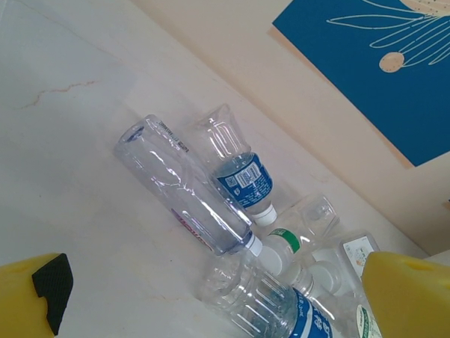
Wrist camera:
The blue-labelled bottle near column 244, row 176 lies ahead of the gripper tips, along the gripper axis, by 226 millimeters.
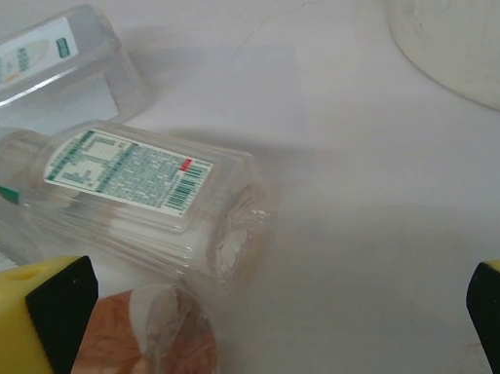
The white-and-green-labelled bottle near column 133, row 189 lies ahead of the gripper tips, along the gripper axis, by 57 millimeters.
